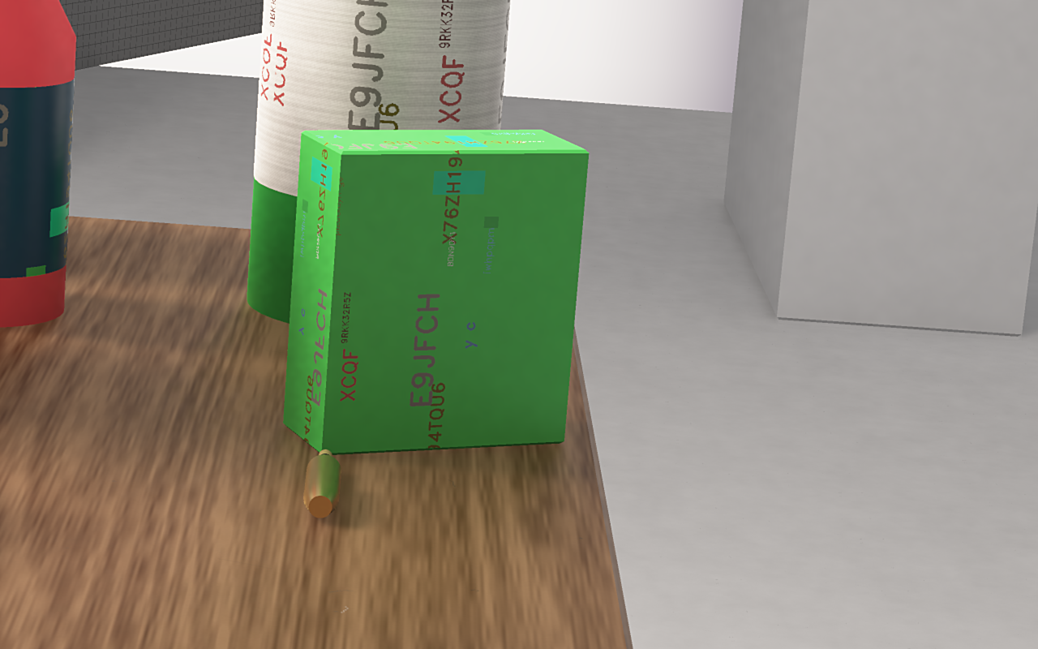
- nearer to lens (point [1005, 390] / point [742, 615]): point [742, 615]
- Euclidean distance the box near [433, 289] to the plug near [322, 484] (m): 0.08
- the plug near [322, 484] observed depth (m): 0.73
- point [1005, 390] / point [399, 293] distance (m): 2.77
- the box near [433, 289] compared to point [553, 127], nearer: box near [433, 289]
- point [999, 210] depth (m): 3.72
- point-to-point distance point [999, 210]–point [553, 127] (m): 1.38
